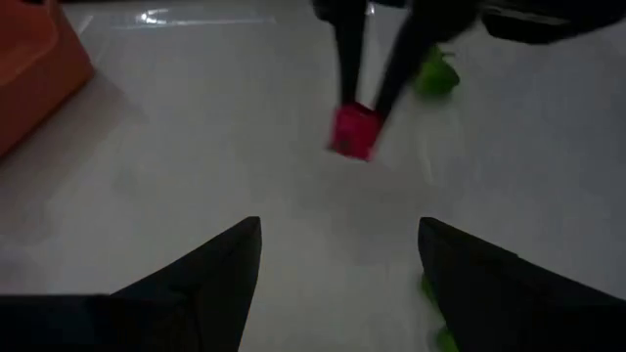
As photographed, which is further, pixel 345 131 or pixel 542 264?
pixel 542 264

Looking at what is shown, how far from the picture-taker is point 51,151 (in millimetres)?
292

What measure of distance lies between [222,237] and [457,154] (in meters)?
0.22

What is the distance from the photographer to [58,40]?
287 mm

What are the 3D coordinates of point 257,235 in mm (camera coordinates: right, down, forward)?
(-18, 17, 98)

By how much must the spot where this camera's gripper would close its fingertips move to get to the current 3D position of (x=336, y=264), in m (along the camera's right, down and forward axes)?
(0.005, 0.040, 0.109)

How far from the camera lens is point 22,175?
28.0cm

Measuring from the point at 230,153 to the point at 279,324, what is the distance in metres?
0.14

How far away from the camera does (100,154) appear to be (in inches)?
11.25

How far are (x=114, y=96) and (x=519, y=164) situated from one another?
381 millimetres

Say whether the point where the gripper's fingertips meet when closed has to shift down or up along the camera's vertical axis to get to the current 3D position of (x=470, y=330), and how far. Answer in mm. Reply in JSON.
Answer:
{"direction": "down", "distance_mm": 18}

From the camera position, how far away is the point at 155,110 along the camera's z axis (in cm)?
30.8

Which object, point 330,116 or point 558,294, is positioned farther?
point 330,116

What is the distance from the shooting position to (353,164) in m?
0.26

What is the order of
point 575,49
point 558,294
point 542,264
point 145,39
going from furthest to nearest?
point 145,39
point 575,49
point 542,264
point 558,294

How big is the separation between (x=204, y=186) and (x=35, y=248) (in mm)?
136

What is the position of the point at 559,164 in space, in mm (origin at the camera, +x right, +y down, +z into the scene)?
(190, -11, 243)

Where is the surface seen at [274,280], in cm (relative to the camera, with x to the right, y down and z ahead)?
(-2.8, 6.9, 21.7)

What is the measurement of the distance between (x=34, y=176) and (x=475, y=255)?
353mm

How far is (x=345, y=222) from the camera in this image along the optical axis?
0.23 metres

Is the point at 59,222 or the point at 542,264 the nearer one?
the point at 542,264

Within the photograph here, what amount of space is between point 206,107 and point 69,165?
13.1 centimetres

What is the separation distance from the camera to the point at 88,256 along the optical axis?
0.24 metres

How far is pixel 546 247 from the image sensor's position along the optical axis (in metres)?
0.21

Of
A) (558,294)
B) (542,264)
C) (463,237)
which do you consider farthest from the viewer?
(542,264)

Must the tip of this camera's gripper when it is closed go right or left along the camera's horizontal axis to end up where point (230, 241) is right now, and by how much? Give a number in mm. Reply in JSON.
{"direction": "left", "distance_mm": 33}

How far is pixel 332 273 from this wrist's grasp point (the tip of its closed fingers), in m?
0.12
